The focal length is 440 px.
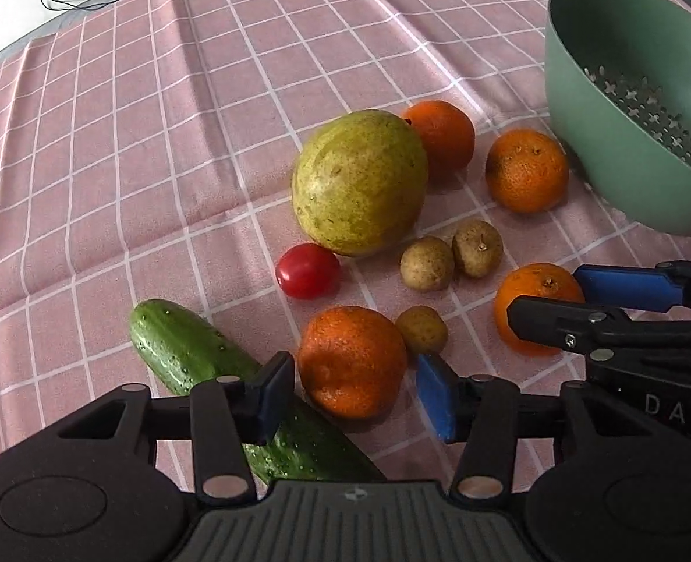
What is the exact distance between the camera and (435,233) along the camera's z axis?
0.221 m

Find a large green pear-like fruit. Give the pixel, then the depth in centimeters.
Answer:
(360,183), 17.1 centimeters

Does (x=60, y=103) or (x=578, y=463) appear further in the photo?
(x=60, y=103)

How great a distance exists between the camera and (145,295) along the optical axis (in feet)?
0.693

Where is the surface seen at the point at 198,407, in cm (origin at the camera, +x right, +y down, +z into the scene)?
(-3.2, 2.8, 8.8)

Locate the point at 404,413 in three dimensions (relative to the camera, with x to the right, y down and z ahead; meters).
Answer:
(0.026, 0.059, 0.185)

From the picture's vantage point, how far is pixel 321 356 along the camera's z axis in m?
0.162

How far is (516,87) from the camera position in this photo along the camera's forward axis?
260 millimetres

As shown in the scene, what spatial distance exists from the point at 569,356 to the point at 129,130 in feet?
0.993

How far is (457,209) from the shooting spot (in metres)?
0.226

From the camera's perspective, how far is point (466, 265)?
195 mm

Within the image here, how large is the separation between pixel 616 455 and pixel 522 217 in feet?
0.592

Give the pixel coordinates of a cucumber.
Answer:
(213, 370)

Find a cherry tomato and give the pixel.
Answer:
[307, 271]

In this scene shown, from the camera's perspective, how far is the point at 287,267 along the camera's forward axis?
0.630 feet

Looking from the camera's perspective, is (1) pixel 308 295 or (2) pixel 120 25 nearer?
(1) pixel 308 295

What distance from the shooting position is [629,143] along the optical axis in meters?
0.156

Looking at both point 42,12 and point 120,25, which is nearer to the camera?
point 120,25

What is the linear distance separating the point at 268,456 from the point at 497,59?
293 mm

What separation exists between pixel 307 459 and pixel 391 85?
0.230 m
